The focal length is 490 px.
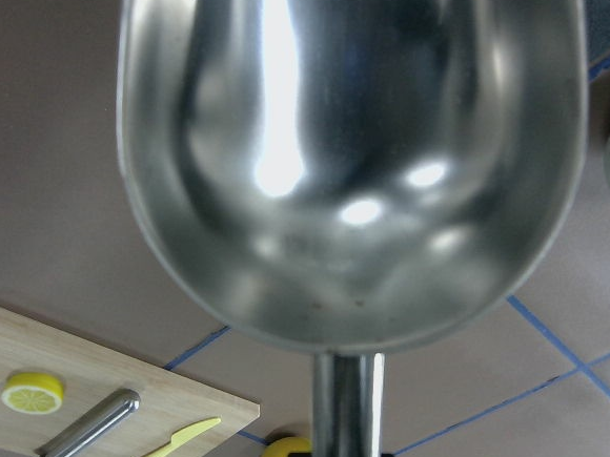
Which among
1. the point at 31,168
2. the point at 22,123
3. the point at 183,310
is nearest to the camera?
the point at 22,123

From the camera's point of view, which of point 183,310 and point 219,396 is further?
point 219,396

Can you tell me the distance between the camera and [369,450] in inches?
4.46

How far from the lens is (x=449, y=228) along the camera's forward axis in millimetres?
121

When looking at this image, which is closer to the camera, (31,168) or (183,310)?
(31,168)

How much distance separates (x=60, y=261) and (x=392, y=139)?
1.315 ft

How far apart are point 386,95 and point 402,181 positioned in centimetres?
2.1

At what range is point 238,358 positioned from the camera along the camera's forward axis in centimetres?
55.7

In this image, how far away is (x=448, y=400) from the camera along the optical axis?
66.5cm

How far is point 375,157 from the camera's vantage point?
11.8 cm

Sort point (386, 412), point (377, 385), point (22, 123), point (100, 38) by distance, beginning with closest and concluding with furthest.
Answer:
point (377, 385) → point (100, 38) → point (22, 123) → point (386, 412)

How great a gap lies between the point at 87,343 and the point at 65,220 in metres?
0.17

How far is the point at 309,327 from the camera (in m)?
0.11

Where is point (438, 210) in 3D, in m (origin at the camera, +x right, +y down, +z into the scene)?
(0.033, -0.004, 0.121)

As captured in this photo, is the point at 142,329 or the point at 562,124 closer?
the point at 562,124

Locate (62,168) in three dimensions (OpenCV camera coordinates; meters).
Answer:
(-0.187, -0.046, 0.373)

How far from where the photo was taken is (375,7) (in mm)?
117

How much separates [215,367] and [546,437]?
0.55 m

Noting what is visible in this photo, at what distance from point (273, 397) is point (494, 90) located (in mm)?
560

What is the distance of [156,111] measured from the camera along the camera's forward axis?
124 millimetres

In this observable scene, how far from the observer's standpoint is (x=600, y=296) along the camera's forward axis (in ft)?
1.78

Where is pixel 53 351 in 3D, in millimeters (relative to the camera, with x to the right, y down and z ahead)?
(-255, 125, 492)

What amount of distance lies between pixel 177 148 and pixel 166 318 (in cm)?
40.9
